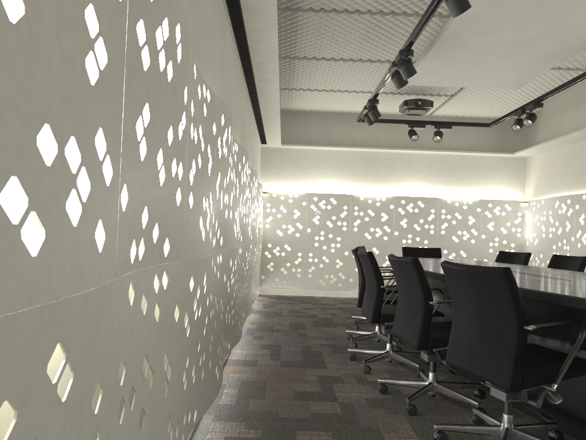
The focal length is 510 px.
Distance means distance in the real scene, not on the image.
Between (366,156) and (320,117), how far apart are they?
0.84 m

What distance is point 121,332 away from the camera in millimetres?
958

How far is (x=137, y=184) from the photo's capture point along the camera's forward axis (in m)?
1.03

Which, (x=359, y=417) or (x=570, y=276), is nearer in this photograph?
(x=359, y=417)

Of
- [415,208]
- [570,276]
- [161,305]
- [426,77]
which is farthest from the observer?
[415,208]

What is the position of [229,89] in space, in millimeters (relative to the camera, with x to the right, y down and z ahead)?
(-379, -776, 3014)

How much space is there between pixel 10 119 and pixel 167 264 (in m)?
0.87

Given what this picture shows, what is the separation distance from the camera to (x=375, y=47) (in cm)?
441

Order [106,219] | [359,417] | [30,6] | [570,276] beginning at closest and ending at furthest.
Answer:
1. [30,6]
2. [106,219]
3. [359,417]
4. [570,276]

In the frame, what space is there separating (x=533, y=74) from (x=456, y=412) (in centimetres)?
276

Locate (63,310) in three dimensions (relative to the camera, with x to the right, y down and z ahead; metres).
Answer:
(-0.29, 0.11, 0.64)

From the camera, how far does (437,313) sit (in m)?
3.16

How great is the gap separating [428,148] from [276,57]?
4187 millimetres

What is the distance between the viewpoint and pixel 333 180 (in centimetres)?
703

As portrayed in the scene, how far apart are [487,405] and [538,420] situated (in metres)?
0.26

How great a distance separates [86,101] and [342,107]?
5.99 meters

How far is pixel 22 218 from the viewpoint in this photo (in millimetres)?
539

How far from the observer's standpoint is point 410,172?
23.1 ft

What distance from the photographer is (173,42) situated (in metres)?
1.21

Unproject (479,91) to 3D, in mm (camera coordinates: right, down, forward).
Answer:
(2060, -1421, 5612)

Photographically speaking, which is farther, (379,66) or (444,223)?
(444,223)

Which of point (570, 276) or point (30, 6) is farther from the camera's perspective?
point (570, 276)

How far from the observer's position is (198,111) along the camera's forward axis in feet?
5.70
